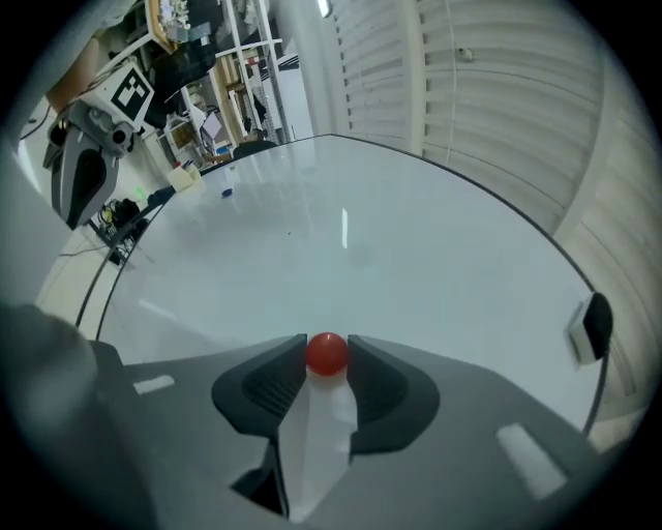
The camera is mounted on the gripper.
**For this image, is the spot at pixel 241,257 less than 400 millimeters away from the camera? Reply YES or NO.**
YES

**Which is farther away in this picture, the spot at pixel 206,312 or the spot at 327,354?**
That's the spot at pixel 206,312.

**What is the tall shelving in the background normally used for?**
Storing things

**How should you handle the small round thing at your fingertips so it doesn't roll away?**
Hold it gently but securely

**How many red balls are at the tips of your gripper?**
One

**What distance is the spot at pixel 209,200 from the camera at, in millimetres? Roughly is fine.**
Depth: 329 millimeters.

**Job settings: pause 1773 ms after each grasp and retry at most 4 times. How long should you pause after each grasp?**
1773 ms

